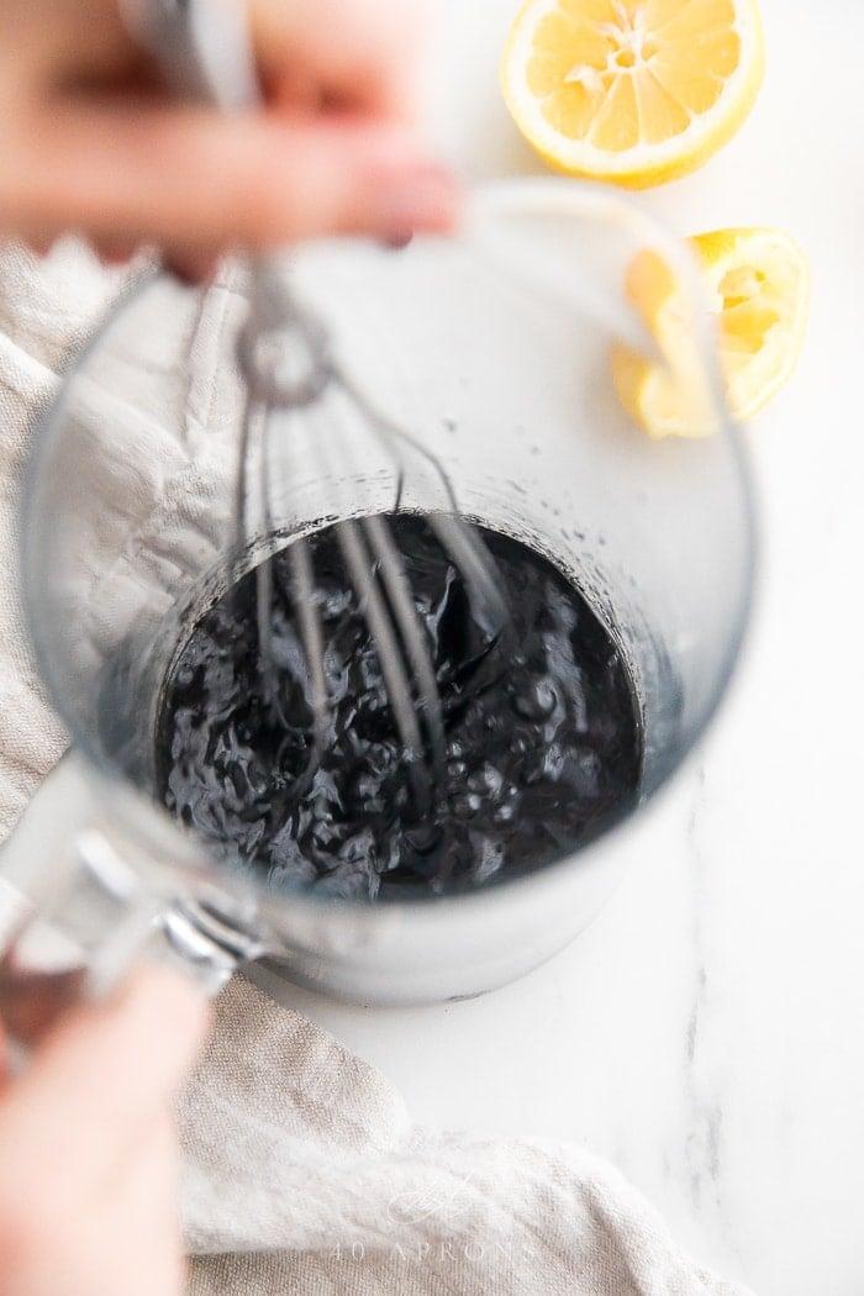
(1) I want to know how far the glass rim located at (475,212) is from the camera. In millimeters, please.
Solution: approximately 343 mm
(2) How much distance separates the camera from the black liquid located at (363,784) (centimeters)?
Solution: approximately 38.8 cm
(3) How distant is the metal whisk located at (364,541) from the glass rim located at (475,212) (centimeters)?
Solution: approximately 9.2 cm
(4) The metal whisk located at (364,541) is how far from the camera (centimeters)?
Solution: approximately 41.4 cm
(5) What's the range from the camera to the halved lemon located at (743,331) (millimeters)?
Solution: approximately 449 mm
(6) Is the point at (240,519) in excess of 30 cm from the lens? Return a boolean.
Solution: true
